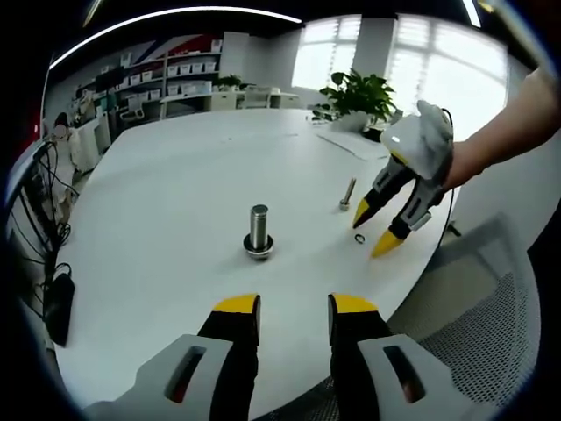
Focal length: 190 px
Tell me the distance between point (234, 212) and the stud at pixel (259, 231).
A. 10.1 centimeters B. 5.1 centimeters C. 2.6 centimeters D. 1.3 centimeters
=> A
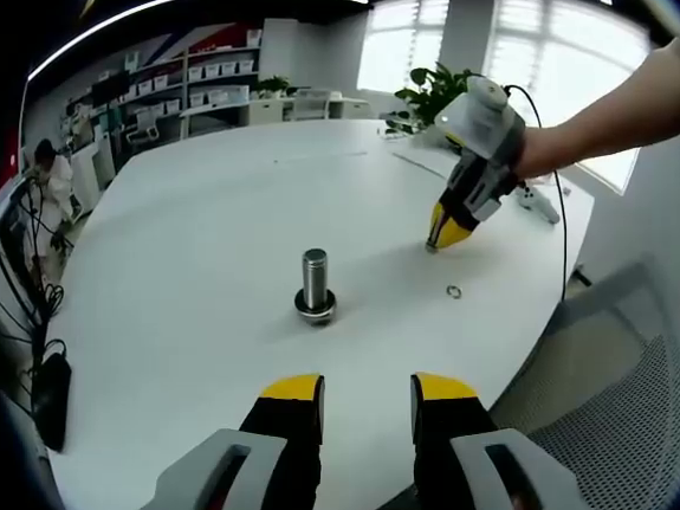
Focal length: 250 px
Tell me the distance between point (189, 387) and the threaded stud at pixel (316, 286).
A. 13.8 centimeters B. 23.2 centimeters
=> A
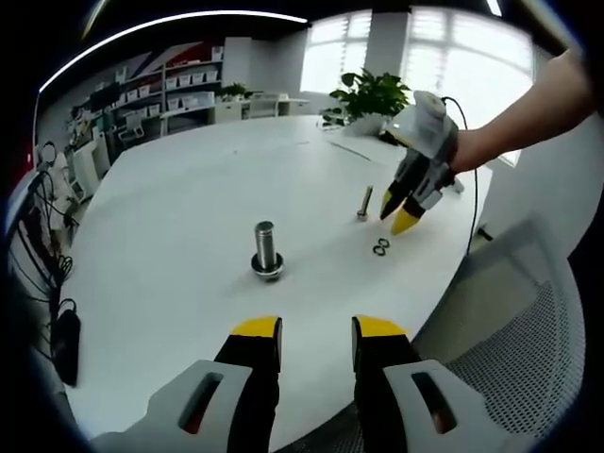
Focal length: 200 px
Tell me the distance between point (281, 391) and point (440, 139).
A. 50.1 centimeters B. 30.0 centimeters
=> B
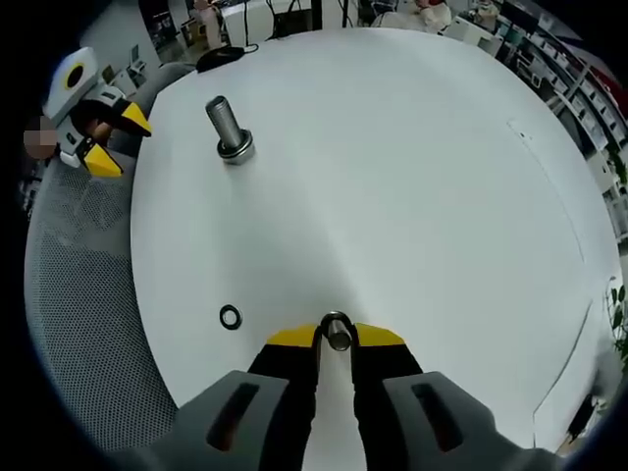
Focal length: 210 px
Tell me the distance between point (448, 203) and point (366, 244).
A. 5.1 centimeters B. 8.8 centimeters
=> B
